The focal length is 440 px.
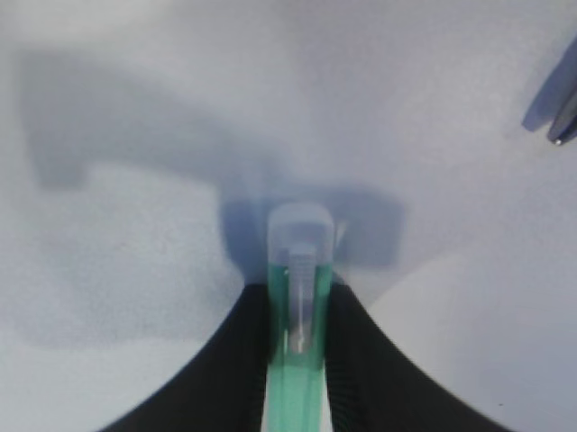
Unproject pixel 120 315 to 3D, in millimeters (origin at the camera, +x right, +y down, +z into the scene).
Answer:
(-42, 29, 111)

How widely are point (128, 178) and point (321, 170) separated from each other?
4.2cm

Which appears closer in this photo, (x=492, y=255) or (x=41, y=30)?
(x=41, y=30)

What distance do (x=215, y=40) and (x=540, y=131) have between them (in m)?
0.071

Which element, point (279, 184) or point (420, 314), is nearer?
point (279, 184)

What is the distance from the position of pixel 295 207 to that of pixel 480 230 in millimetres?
46

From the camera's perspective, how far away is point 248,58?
0.282ft

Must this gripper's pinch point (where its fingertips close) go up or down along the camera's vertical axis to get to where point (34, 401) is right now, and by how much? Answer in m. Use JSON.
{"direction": "down", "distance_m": 0.024}

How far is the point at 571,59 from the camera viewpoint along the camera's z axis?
90mm

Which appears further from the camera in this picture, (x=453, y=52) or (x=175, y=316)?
(x=175, y=316)

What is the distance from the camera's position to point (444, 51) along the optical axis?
3.47 inches

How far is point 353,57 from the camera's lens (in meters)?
0.087

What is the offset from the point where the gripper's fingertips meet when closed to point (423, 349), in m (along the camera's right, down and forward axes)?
(0.035, 0.010, 0.004)

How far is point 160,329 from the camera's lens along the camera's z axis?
0.376 feet

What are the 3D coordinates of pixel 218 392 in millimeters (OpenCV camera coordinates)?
(-11, 31, 71)

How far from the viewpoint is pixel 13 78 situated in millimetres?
84

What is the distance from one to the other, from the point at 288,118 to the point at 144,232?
0.042 m

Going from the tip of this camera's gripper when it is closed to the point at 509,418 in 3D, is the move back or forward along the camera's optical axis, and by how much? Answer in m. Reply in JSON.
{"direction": "forward", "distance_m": 0.021}

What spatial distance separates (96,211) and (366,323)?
0.209 feet

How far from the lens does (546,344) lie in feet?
0.417

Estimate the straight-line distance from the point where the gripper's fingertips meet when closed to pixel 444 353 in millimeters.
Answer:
43

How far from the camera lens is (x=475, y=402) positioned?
0.448 ft

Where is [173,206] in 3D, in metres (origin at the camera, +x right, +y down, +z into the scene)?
(-0.026, 0.001, 0.099)

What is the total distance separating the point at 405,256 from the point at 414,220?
11 millimetres

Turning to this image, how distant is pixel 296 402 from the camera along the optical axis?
0.387 ft
